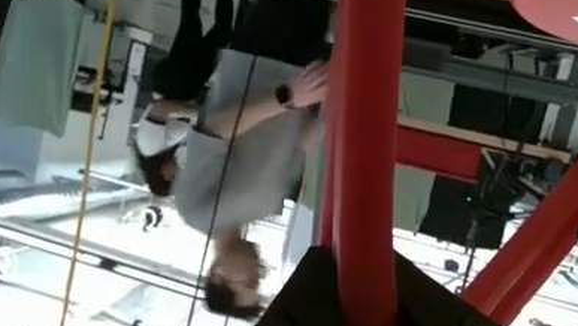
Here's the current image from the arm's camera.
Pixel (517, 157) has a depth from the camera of 2.52 metres.
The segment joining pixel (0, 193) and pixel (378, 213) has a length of 5.52 metres.
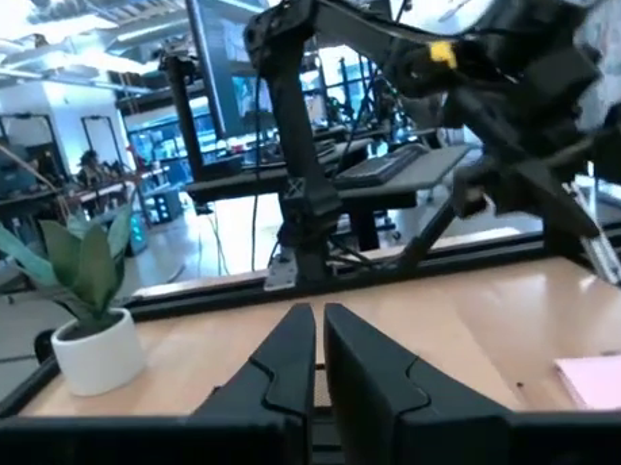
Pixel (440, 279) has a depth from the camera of 0.65 metres.
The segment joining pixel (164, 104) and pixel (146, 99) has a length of 0.20 metres.
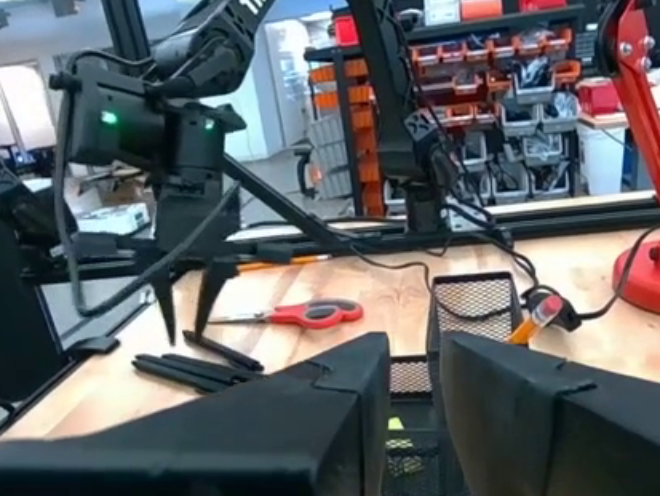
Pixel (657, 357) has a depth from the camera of 0.39 metres.
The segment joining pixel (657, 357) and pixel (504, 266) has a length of 0.23 metres.
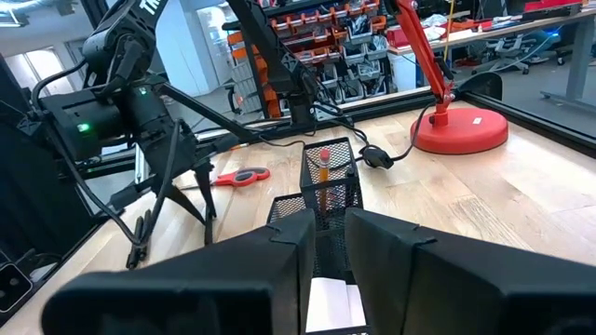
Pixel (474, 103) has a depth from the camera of 0.63 metres.
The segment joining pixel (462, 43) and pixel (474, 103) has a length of 1.79 metres.
